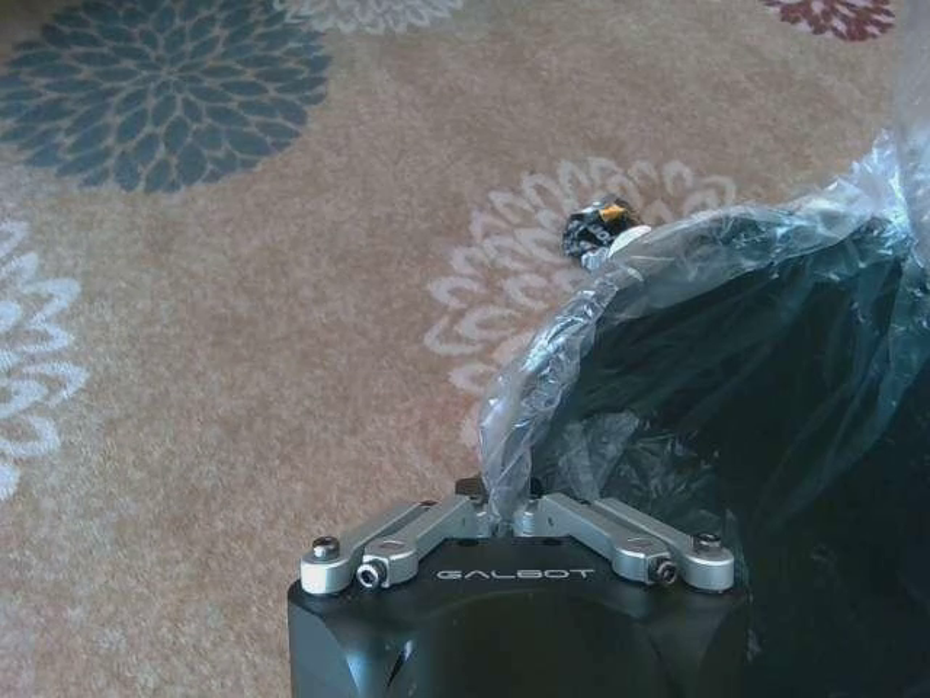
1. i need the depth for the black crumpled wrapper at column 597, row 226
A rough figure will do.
Depth: 58 centimetres.
